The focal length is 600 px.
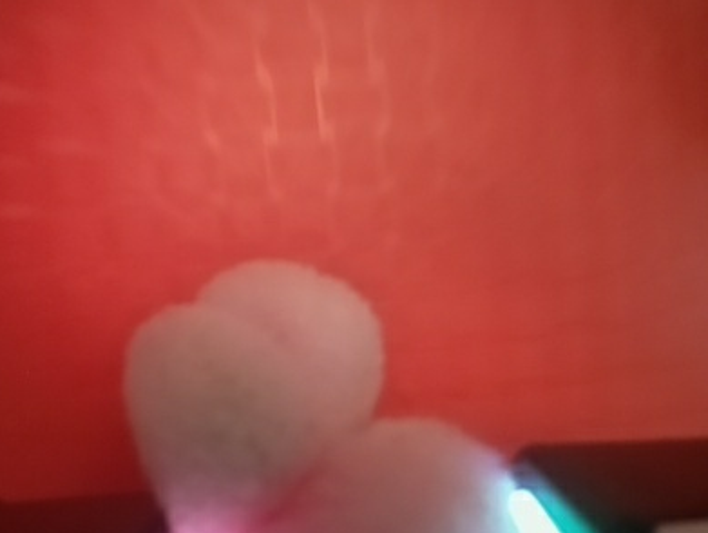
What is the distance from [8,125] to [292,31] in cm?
4.4

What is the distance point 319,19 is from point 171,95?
0.025 meters

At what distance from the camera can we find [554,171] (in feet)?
0.325

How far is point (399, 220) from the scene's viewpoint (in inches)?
3.75

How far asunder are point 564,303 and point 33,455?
88 millimetres

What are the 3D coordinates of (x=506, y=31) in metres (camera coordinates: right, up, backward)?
(0.025, 0.038, -0.097)

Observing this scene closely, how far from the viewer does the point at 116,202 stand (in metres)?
0.089

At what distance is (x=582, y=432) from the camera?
102 mm

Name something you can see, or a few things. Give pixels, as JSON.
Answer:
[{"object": "soft pink toy", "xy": [296, 465]}]

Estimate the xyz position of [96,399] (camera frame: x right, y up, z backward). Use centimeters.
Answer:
(-3.9, -2.0, -8.9)

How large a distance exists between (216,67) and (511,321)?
62 mm

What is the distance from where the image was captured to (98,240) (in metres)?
0.088

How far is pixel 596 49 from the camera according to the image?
100mm

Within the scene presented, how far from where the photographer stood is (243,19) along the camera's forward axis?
0.091m

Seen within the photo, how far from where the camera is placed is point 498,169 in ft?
0.320
